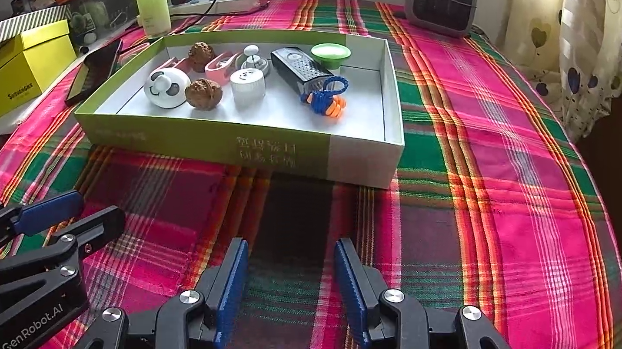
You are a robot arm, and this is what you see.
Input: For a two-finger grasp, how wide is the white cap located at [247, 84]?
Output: ~0.026 metres
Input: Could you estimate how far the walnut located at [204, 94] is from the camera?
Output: ~0.185 metres
